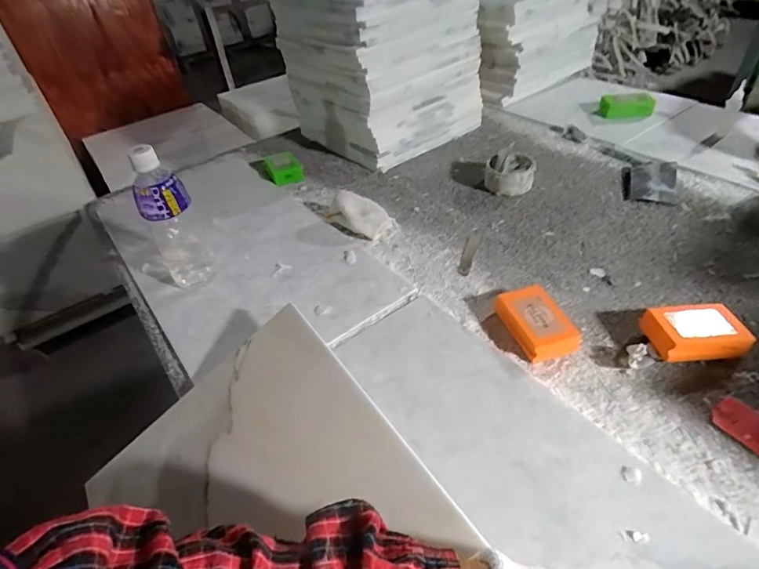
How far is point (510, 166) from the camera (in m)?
0.78
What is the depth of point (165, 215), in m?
0.59
